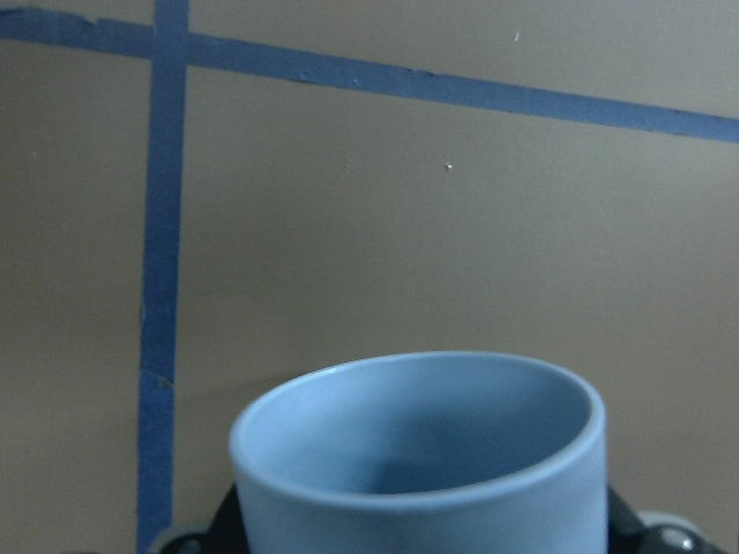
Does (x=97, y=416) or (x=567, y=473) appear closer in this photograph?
(x=567, y=473)

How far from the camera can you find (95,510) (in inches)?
6.31

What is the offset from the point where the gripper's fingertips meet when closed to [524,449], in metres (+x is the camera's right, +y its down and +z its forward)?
(0.039, 0.000, 0.020)

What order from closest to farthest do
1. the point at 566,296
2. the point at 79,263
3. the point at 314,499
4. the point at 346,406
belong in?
1. the point at 314,499
2. the point at 79,263
3. the point at 346,406
4. the point at 566,296

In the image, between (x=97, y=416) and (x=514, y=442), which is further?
(x=514, y=442)

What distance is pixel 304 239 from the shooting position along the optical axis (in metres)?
0.175

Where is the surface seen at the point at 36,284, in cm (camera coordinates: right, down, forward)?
(-9.6, 0.2, 15.4)

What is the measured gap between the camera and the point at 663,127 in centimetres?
21.3

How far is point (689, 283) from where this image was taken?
219 mm

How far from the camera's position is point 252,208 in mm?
170

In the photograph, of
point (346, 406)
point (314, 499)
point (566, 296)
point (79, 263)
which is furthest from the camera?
point (566, 296)

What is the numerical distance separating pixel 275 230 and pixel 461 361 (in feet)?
0.258

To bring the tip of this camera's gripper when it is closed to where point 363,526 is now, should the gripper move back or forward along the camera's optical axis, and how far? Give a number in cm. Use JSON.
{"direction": "back", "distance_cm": 4.7}

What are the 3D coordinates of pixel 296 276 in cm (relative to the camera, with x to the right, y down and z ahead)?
(-2.4, -0.1, 17.5)

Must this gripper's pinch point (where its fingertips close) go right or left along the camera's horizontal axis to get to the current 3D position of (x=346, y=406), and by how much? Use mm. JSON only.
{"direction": "left", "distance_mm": 20}

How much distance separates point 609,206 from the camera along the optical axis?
0.207 meters

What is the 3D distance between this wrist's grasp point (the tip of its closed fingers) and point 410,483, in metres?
0.023

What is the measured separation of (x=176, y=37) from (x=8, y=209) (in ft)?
0.230

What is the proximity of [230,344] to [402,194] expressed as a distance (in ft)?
0.249

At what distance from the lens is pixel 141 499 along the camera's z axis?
0.537 feet

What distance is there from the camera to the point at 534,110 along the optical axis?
0.646 ft

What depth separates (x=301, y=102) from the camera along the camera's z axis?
174 mm

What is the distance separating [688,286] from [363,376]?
0.465 feet

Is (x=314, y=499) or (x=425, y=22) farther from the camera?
(x=425, y=22)

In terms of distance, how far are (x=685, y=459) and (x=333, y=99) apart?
0.201 m

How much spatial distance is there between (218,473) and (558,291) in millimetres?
136

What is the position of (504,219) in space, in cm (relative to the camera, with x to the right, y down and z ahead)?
(4.8, -2.2, 19.5)
